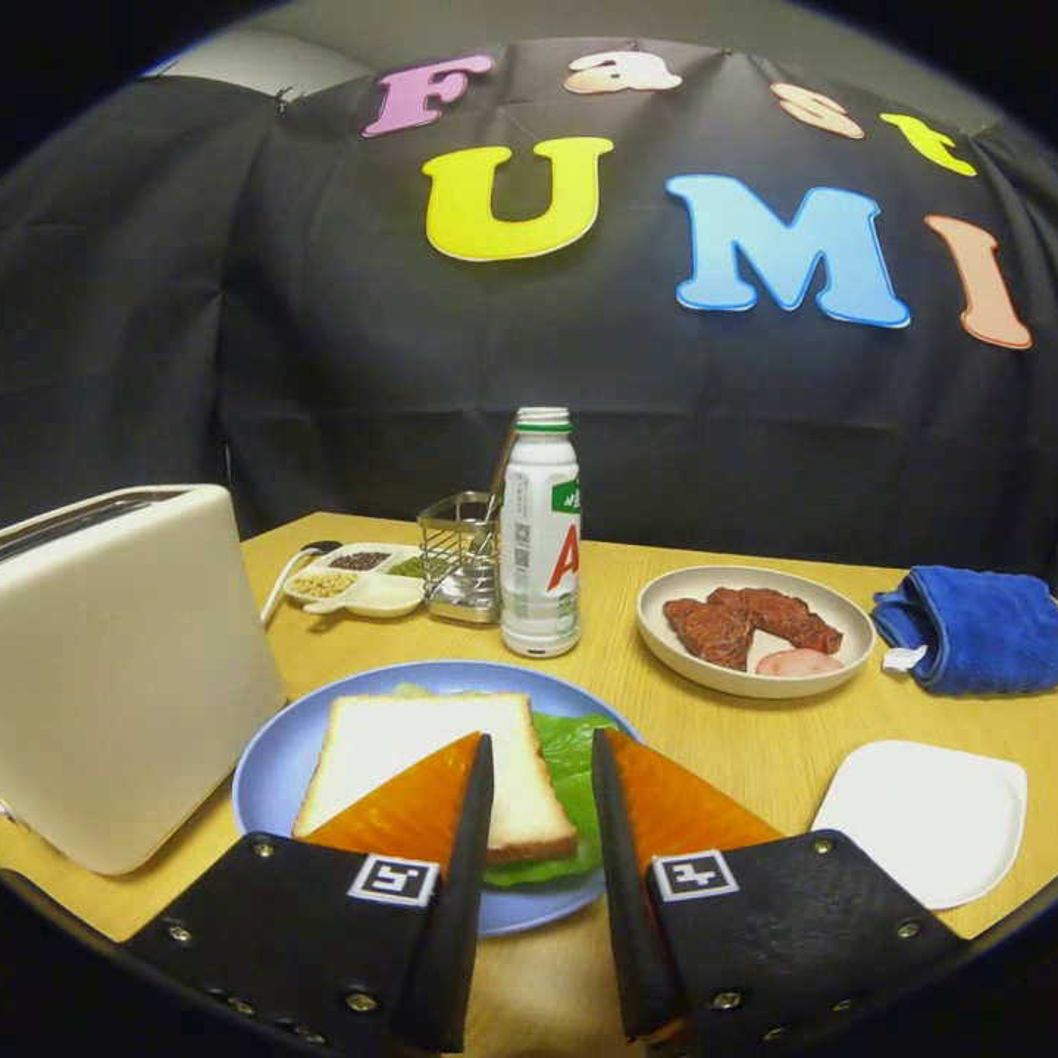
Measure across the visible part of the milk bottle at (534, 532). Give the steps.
Real size ≈ 5.8 cm
Edge pixels: (500, 532), (581, 532)
Apparent size = 581 − 500 = 81 px
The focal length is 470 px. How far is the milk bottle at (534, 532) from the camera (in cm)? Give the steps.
Distance = focal length × real size ÷ apparent size = 470 × 5.8 ÷ 81 = 33.7 cm
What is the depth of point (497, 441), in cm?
67.6
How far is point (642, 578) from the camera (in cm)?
53.2
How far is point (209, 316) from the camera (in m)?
0.66
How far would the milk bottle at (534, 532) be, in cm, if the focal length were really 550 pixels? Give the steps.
Distance = focal length × real size ÷ apparent size = 550 × 5.8 ÷ 81 = 39.4 cm
